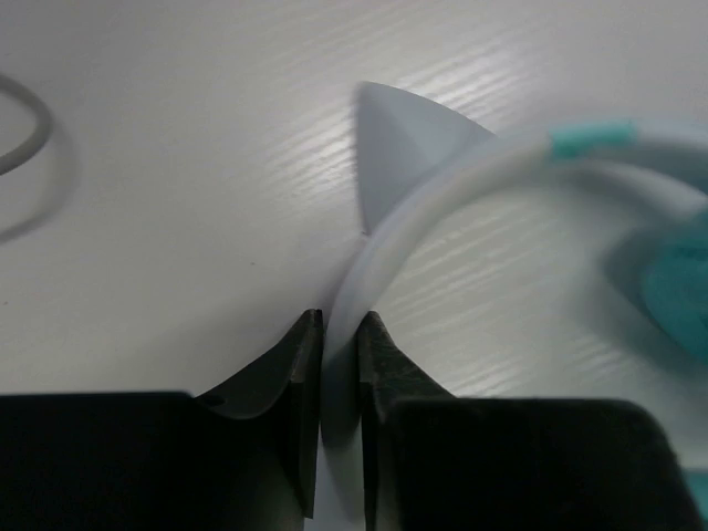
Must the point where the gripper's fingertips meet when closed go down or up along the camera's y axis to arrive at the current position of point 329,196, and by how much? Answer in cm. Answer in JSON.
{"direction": "up", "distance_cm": 4.2}

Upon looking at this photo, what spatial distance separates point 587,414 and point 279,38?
0.148 meters

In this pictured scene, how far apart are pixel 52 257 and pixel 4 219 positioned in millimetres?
19

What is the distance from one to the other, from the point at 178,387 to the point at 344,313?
67 millimetres

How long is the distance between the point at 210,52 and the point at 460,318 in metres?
0.124

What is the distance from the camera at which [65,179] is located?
14.1 cm

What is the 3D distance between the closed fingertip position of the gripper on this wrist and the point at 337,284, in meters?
0.012

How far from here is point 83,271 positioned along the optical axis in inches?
5.66

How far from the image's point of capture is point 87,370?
0.146 meters

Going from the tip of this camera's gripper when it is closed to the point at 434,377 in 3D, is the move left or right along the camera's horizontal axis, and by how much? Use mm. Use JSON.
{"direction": "right", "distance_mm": 33}

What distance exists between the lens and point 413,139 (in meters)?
0.143

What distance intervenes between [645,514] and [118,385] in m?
0.158

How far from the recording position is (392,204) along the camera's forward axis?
143mm

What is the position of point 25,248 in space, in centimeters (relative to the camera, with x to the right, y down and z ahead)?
(-11.0, -0.8, 14.2)

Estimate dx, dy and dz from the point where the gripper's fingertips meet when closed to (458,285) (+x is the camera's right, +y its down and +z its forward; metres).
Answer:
(0.042, -0.011, 0.004)

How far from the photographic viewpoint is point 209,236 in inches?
5.75

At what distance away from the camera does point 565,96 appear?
0.497ft

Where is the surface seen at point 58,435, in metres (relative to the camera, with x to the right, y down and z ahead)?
(-0.022, 0.012, 0.032)

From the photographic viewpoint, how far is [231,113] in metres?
0.144

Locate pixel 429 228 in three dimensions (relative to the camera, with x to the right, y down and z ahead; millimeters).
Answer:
(25, -15, 148)

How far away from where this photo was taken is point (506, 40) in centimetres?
14.9

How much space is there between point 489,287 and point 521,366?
0.032 m
